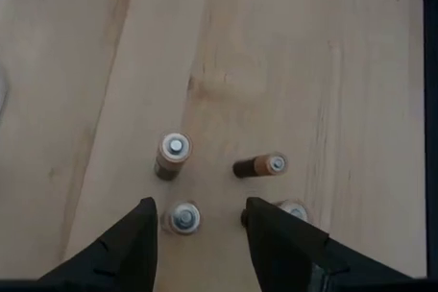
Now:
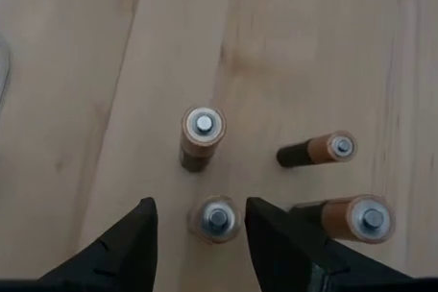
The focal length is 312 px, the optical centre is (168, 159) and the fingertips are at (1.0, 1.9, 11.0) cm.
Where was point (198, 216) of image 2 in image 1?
[170, 215]
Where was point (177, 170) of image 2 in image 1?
[152, 179]
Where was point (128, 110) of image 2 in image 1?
[111, 130]
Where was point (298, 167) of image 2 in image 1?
[247, 178]
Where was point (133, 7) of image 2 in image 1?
[116, 41]
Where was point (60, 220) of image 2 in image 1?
[52, 223]
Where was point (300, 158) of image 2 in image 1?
[249, 171]
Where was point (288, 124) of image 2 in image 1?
[243, 142]
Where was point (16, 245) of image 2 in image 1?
[14, 244]
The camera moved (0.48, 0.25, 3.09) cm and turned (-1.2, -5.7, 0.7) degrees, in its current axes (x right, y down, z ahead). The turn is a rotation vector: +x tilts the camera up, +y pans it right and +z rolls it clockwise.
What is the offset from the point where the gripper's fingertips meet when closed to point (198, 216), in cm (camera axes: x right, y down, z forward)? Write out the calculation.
In image 1: (170, 215)
Lens distortion: small
With the camera's turn undone = (170, 215) rotated by (1.2, 5.7, -0.7) degrees = (202, 208)
Parallax in y = 208 − 216 = -8 px, too small to triangulate
Estimated depth ≈ 9.1 cm
Right of the camera = (x − centre x) × depth ÷ focal length = (198 − 168) × 9.1 ÷ 312 = 0.9 cm
Down from the camera = (y − centre y) × depth ÷ focal length = (216 − 159) × 9.1 ÷ 312 = 1.7 cm
Offset = (right, down, depth) − fingertips = (0.9, 1.7, 9.1) − (1.0, 1.9, 11.0) = (-0.1, -0.2, -1.9) cm
Between the fingers? yes
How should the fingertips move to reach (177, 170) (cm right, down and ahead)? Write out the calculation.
In image 1: (152, 179)
Lens distortion: small
With the camera's turn undone = (152, 179) rotated by (1.2, 5.7, -0.7) degrees = (183, 172)
Parallax in x = 183 − 177 = 6 px, too small to triangulate
Estimated depth ≈ 14.2 cm
Right of the camera = (x − centre x) × depth ÷ focal length = (177 − 168) × 14.2 ÷ 312 = 0.4 cm
Down from the camera = (y − centre y) × depth ÷ focal length = (170 − 159) × 14.2 ÷ 312 = 0.5 cm
Offset = (right, down, depth) − fingertips = (0.4, 0.5, 14.2) − (1.0, 1.9, 11.0) = (-0.6, -1.4, 3.2) cm
Between the fingers? no
